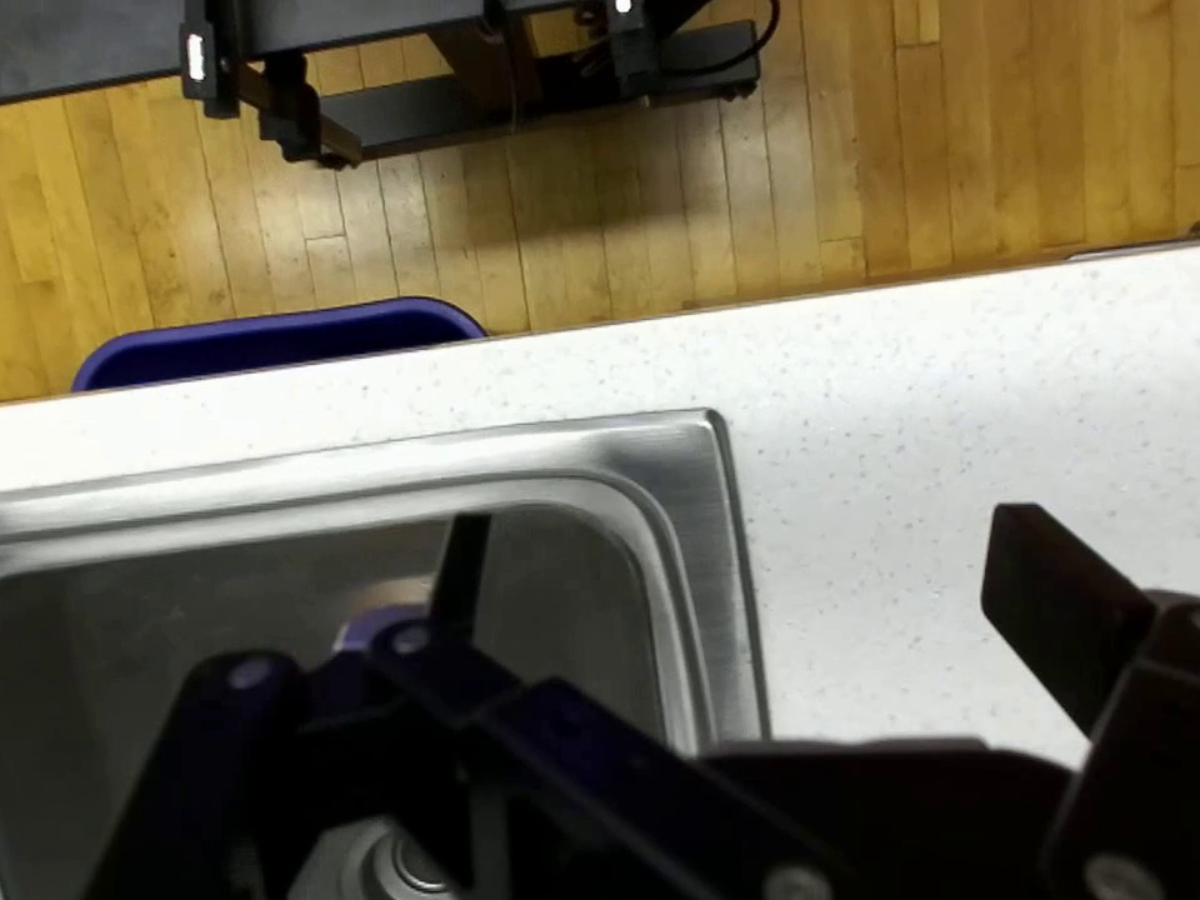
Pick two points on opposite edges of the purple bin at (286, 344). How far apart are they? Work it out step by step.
Actual size ≈ 34.9 cm
Opposite edges: (80, 366), (469, 315)
Size in pixels = sqrt((469 - 80)^2 + (366 - 315)^2) = 392 px
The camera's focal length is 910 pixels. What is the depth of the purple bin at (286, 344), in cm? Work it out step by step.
Depth = focal length * actual size / size in pixels = 910 * 34.9 / 392 = 81.0 cm
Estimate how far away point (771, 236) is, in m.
1.24
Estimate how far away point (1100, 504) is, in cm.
41.9
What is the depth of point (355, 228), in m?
1.26
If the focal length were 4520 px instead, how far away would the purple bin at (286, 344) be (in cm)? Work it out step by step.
Depth = focal length * actual size / size in pixels = 4520 * 34.9 / 392 = 402.4 cm
